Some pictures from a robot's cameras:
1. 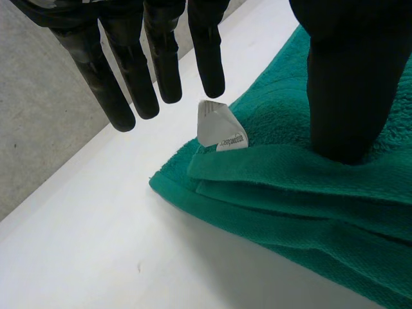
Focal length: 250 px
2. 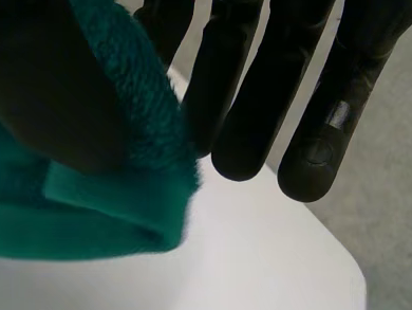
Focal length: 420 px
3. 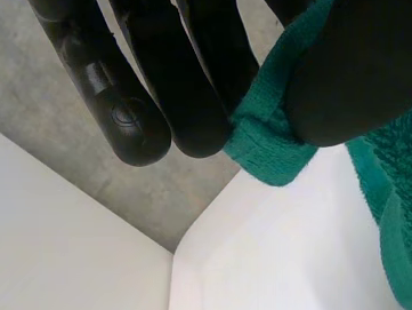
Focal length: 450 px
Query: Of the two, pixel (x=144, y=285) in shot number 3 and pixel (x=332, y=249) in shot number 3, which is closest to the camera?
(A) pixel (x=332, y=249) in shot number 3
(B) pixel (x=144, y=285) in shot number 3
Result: A
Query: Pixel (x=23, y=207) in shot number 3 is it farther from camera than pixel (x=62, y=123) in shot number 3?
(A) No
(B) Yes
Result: A
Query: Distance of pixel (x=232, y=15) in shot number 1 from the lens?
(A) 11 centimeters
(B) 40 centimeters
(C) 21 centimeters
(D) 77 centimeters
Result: D
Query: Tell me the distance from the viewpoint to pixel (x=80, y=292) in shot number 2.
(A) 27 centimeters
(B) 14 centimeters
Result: A
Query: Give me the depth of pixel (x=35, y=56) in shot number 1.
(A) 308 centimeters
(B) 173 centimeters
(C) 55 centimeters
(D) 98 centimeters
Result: C
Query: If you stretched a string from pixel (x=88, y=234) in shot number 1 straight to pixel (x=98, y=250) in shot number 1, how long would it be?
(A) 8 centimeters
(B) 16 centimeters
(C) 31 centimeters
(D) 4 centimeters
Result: D
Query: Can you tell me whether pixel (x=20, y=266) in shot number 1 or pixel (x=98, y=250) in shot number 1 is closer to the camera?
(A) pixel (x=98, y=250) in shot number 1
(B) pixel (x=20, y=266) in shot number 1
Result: A
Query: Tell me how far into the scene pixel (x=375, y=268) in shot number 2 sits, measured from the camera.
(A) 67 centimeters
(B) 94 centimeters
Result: A
